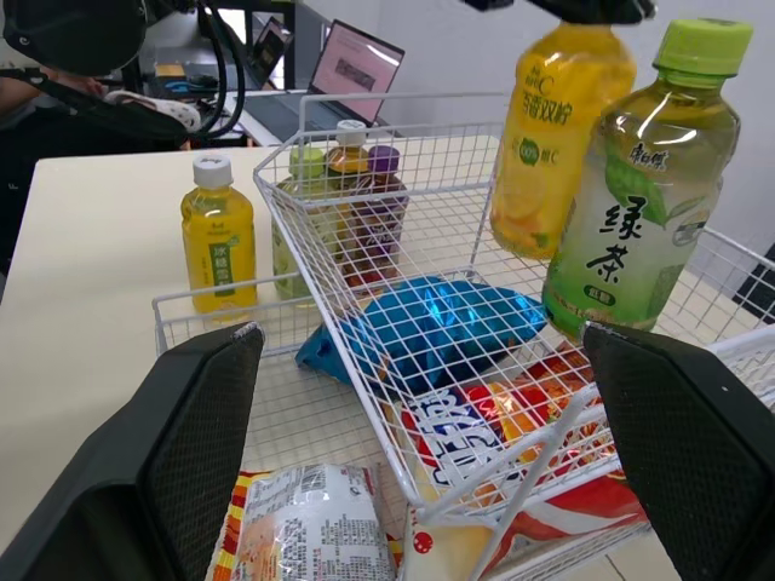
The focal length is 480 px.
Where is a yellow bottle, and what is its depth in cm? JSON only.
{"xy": [577, 69], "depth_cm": 21.6}
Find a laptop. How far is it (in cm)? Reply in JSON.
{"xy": [356, 63], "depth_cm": 114.1}
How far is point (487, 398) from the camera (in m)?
0.278
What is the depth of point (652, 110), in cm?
18.2
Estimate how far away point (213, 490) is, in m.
0.074
